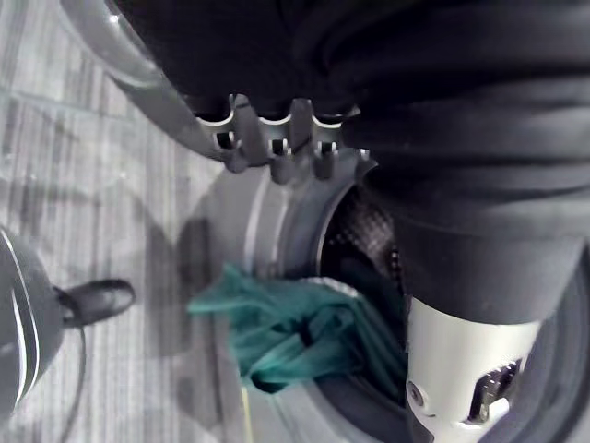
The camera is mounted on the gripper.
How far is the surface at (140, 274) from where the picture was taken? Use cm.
roughly 55.3 cm
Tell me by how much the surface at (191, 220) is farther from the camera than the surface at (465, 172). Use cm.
roughly 58.5 cm
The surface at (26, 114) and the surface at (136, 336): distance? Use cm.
roughly 45.0 cm
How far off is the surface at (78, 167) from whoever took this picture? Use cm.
roughly 53.2 cm
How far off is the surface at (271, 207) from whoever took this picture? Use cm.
roughly 41.3 cm
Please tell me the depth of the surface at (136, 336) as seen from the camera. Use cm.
roughly 52.7 cm
